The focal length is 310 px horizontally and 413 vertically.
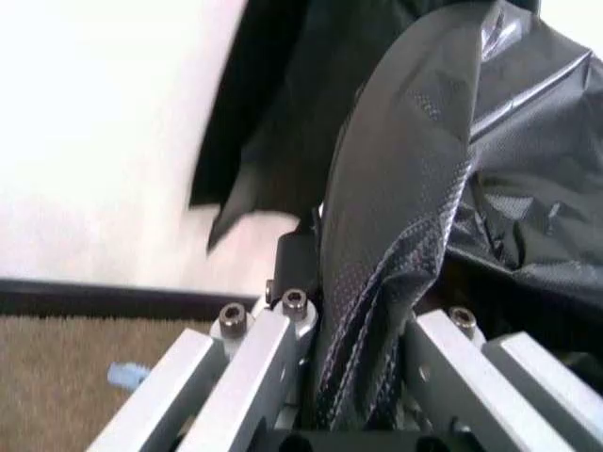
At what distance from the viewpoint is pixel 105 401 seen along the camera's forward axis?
388 millimetres

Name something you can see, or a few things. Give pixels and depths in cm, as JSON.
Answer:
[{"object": "bag", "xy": [396, 235], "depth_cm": 8.7}]

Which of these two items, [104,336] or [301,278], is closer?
[301,278]

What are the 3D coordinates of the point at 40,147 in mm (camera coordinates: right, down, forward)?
(-228, -54, 267)

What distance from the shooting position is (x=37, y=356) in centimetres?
37.3

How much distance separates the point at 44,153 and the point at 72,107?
0.047 metres

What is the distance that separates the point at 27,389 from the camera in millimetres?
355

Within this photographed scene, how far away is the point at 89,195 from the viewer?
0.310m

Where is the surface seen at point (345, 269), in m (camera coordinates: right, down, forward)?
(0.014, 0.009, 0.092)

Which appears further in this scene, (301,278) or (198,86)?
(198,86)

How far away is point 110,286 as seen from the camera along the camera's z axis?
40.4 centimetres

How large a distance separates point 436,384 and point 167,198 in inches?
13.00

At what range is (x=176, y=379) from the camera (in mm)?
70

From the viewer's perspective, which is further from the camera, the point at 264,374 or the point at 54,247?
the point at 54,247

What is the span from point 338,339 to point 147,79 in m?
0.255

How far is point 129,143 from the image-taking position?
291 mm

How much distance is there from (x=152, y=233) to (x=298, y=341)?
0.331m

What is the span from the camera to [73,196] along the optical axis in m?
0.306
